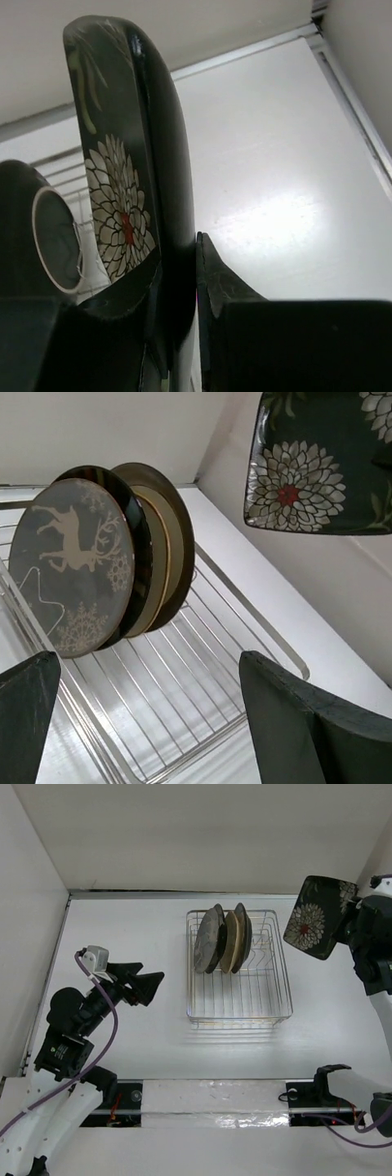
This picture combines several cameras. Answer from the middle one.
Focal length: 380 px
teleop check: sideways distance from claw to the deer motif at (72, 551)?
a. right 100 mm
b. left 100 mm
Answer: b.
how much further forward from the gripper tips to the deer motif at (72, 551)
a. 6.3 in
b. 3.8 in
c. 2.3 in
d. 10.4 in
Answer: d.
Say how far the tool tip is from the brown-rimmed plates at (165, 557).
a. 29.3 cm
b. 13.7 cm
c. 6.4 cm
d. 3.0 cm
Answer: a.
